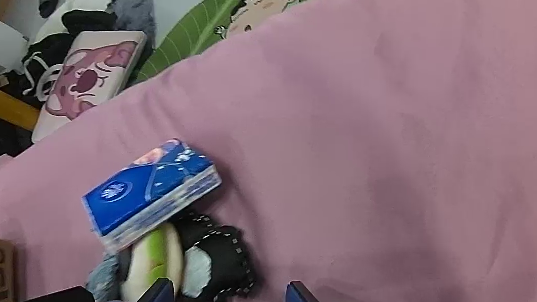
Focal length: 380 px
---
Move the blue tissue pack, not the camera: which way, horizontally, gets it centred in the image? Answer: Right
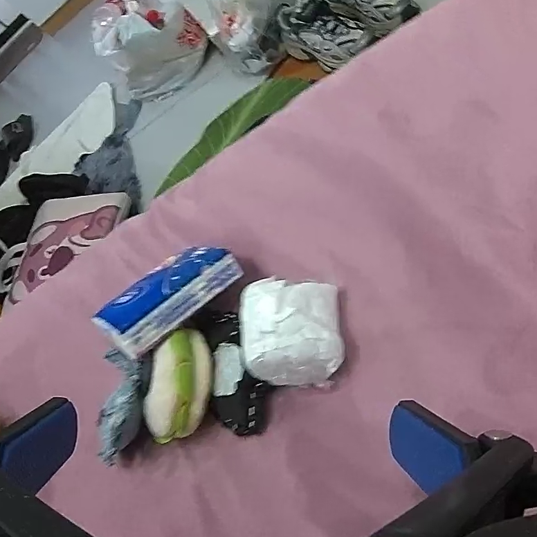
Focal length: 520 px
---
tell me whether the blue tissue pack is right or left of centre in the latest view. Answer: Left
